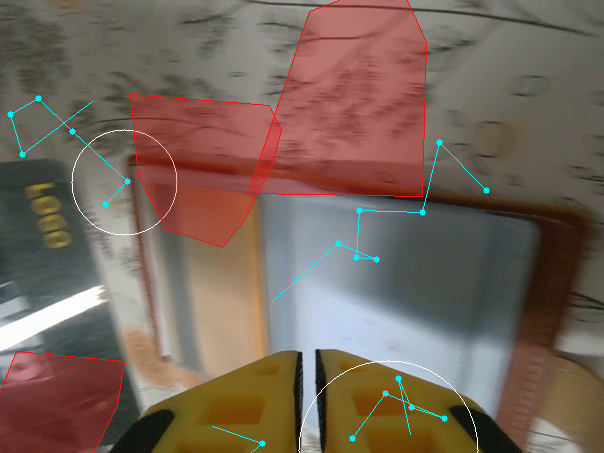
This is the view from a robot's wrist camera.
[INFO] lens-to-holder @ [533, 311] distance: 3.8in.
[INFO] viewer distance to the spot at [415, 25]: 3.5in.
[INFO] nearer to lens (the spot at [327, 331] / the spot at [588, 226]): The spot at [588, 226].
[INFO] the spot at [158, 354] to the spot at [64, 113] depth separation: 1.2in.
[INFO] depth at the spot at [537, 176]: 3.4in.
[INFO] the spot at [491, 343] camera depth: 4.1in.
